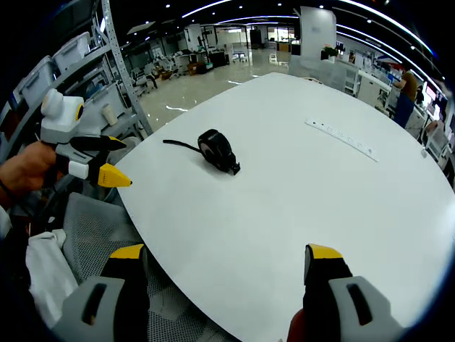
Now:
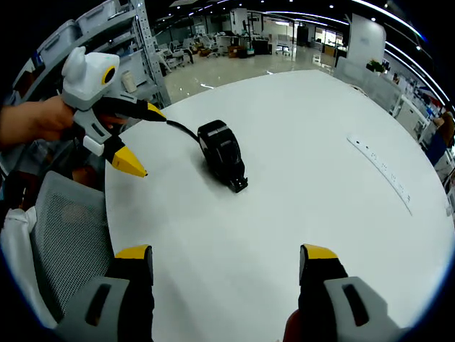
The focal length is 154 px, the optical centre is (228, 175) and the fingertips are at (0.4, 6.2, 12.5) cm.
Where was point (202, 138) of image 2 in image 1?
[203, 143]
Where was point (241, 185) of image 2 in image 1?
[236, 169]
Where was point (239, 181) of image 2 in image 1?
[234, 167]
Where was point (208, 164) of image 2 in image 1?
[208, 162]
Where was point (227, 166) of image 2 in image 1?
[224, 158]
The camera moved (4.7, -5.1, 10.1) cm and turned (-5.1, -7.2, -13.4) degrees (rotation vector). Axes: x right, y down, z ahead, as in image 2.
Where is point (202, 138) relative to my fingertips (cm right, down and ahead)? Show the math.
In image 1: (203, 143)
Lens distortion: small
Without the rotation = (203, 143) rotated by (5.1, 7.2, 13.4) degrees = (232, 126)
Parallax in x = 232 - 202 = 30 px
Pixels from centre = 232 - 228 = 4 px
Depth = (focal length * move right - pixels from centre * move ahead) / parallax = (154 * 4.7 - 4 * 10.1) / 30 = (723.8 - 40.4) / 30 = 683.4 / 30 = 22.8 cm
Right of the camera ~ -4.0 cm
Down from the camera ~ -5.6 cm
Offset = (right, down, depth) - fingertips = (-4.0, -5.6, 22.8) - (0.4, 6.2, 12.5) = (-4.4, -11.8, 10.3) cm
If I closed now, would that point be between the fingertips? no
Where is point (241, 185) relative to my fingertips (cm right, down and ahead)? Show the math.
In image 1: (236, 169)
Lens distortion: small
Without the rotation = (236, 169) rotated by (5.1, 7.2, 13.4) degrees = (258, 159)
Parallax in y = 159 - 185 = -26 px
Pixels from centre = 159 - 175 = -16 px
Depth = (focal length * move down - pixels from centre * move ahead) / parallax = (154 * (-5.1) - (-16) * 10.1) / (-26) = (-785.4 - (-161.6)) / (-26) = -623.8 / (-26) = 24.0 cm
Right of the camera = (x - centre x) * depth / focal length = (241 - 228) * 24.0 / 154 = 2.0 cm
Down from the camera = (y - centre y) * depth / focal length = (185 - 175) * 24.0 / 154 = 1.6 cm
Offset = (right, down, depth) - fingertips = (2.0, 1.6, 24.0) - (0.4, 6.2, 12.5) = (1.6, -4.6, 11.5) cm
If I closed now, would that point be between the fingertips? no
